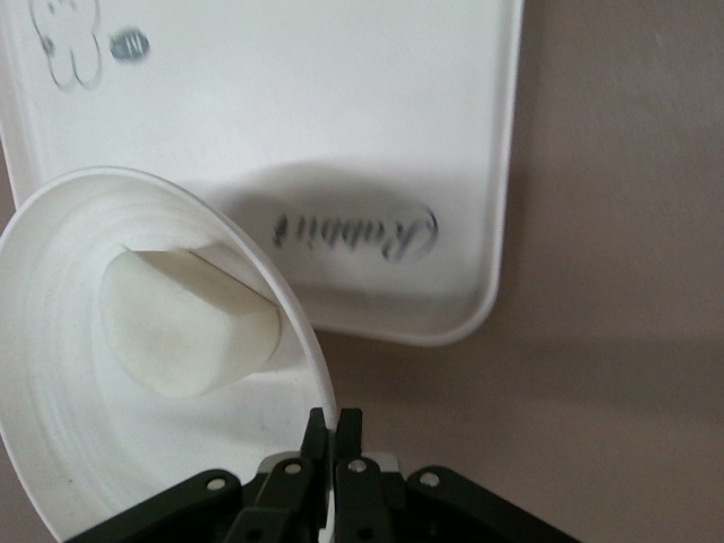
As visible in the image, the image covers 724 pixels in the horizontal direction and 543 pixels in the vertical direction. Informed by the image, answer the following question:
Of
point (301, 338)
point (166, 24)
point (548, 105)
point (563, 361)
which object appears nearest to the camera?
point (301, 338)

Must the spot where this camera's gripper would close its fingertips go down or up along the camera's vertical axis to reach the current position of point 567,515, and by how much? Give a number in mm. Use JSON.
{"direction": "down", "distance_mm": 60}

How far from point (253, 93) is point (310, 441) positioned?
0.163 meters

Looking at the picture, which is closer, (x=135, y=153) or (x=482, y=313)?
(x=482, y=313)

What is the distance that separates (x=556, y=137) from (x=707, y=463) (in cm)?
15.4

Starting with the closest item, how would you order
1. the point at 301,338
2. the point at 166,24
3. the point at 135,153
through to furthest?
the point at 301,338 < the point at 166,24 < the point at 135,153

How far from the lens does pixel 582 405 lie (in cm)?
19.9

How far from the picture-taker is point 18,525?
418mm

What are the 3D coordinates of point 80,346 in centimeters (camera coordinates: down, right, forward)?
(3.9, -14.9, 22.7)

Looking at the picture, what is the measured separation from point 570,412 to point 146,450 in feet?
0.697

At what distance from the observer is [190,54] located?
21.9 centimetres

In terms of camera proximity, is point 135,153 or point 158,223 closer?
point 158,223

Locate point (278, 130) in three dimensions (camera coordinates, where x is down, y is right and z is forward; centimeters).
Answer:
(-6.9, -4.2, 21.2)

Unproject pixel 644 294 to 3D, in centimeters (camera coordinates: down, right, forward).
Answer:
(0.9, 11.5, 17.9)

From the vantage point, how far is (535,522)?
3.69 inches

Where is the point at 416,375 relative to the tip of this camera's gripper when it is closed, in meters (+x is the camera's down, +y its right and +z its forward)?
(-0.008, 0.037, 0.061)

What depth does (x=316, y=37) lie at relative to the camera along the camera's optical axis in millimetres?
194

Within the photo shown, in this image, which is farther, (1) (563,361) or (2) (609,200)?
(1) (563,361)

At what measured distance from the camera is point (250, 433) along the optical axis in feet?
0.651

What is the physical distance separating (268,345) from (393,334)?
0.217ft

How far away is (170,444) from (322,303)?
0.105 metres

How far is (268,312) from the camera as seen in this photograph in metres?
0.173

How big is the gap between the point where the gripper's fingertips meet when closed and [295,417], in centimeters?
2.7

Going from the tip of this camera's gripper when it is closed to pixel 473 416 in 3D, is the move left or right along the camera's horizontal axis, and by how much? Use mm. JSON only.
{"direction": "right", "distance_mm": 65}

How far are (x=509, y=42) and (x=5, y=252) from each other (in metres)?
0.231

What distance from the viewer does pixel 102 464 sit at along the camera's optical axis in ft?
0.755

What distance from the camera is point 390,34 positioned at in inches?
7.20
